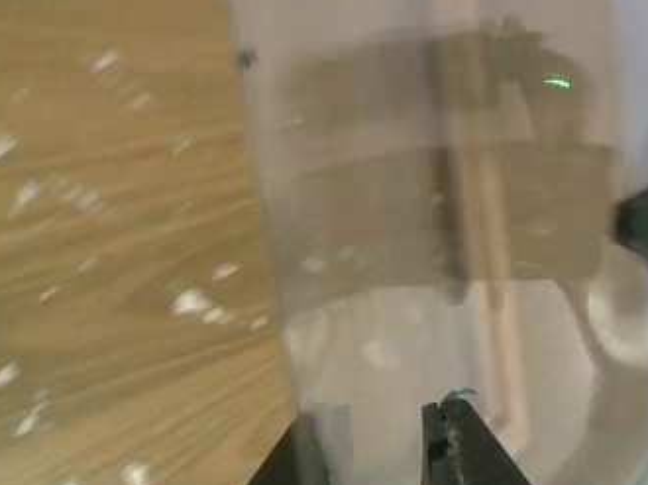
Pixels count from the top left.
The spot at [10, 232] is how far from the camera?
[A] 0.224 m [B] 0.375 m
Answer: [A] 0.224 m
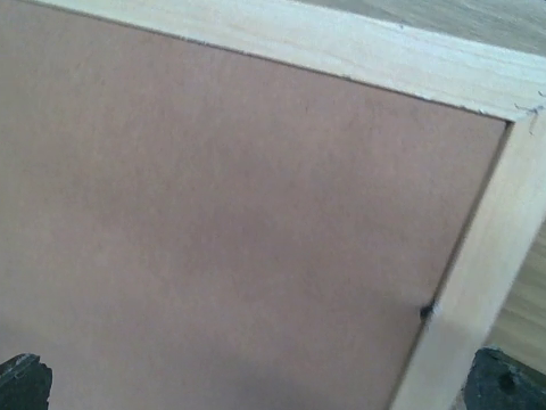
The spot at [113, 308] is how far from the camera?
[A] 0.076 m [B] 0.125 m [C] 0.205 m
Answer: [C] 0.205 m
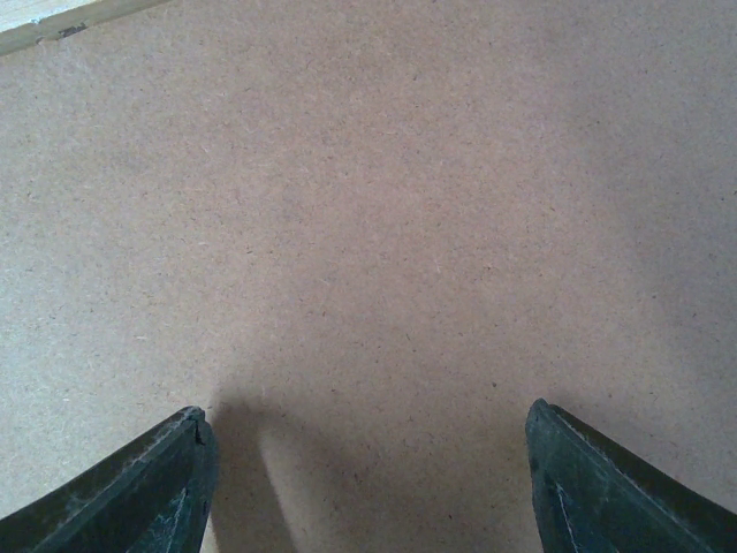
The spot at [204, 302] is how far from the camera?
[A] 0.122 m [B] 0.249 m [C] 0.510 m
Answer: [A] 0.122 m
